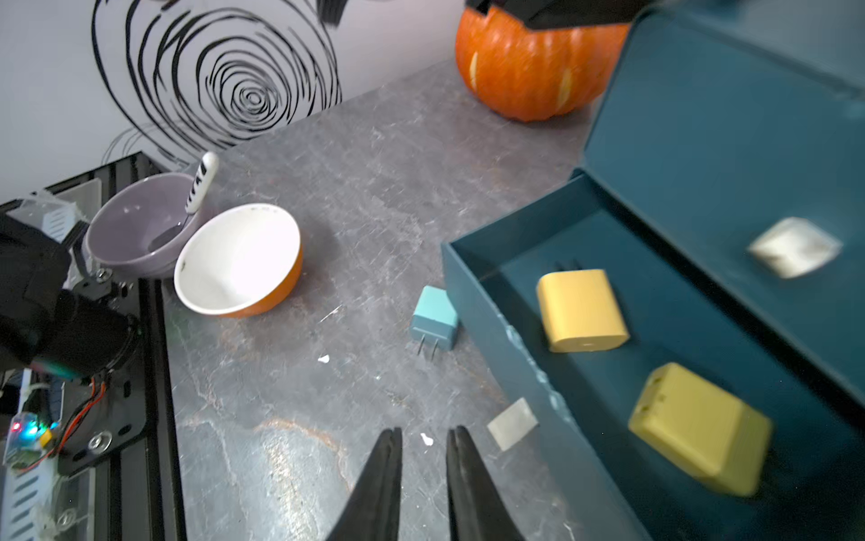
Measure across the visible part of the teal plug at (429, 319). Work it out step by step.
True size ~ 4.1 cm
Endpoints: (412, 316), (457, 326)
Size in pixels = sqrt((457 - 412)**2 + (326 - 316)**2) = 46 px
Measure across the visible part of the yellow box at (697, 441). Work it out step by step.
True size ~ 4.3 cm
Endpoints: (682, 469), (726, 391)
Size in pixels = sqrt((726 - 682)**2 + (469 - 391)**2) = 90 px
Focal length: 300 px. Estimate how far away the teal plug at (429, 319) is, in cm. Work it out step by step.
Distance from the camera = focal length * true size / size in pixels = 300 * 4.1 / 46 = 26.7 cm
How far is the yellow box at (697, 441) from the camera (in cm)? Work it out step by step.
Distance from the camera = focal length * true size / size in pixels = 300 * 4.3 / 90 = 14.3 cm
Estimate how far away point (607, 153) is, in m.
0.15
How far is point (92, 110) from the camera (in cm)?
41.1
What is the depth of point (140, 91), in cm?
42.2
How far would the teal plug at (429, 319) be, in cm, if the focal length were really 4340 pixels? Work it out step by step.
Distance from the camera = focal length * true size / size in pixels = 4340 * 4.1 / 46 = 386.8 cm
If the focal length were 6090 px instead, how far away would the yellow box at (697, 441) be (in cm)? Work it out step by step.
Distance from the camera = focal length * true size / size in pixels = 6090 * 4.3 / 90 = 291.0 cm
